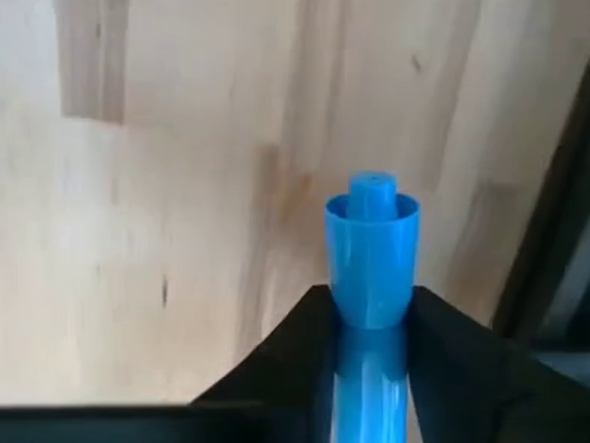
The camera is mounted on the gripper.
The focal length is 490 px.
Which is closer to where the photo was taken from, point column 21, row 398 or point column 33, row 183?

Point column 33, row 183, it seems.

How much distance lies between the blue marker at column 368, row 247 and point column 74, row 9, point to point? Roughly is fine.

Around 73 millimetres.

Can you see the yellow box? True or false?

False

